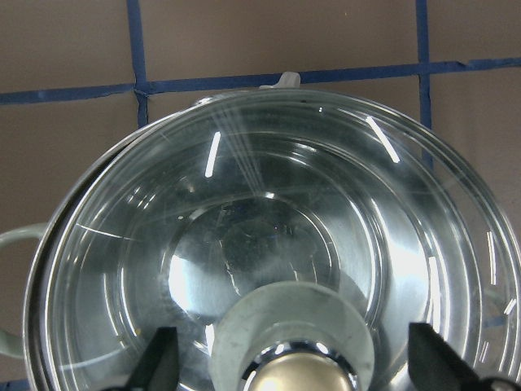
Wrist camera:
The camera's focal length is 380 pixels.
Tell me how far the end effector's fingertips are from the knob seen at x=297, y=380. (in centimeters) Digits only.
3.0
